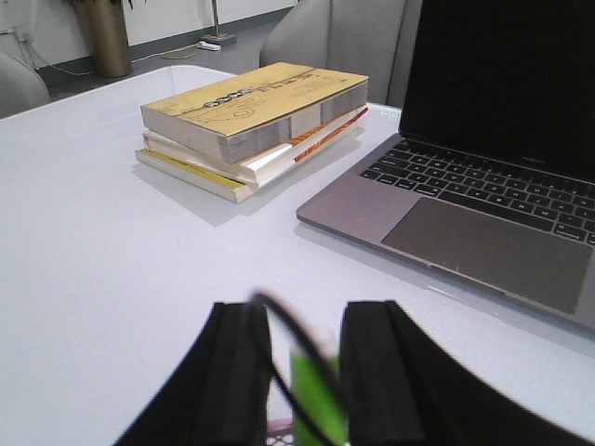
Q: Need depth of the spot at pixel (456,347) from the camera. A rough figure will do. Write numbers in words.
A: Twenty-nine centimetres.
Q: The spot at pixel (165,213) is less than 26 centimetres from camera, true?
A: No.
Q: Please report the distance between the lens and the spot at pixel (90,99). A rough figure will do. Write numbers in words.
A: Sixty-nine centimetres.
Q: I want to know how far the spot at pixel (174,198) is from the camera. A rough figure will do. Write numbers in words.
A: Forty-five centimetres.
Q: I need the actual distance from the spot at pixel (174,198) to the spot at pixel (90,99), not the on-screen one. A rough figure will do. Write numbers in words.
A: Thirty-four centimetres.
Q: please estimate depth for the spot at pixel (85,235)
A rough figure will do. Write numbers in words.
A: Forty centimetres.
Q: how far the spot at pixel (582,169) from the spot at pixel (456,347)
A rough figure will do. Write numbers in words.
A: Twenty-seven centimetres.
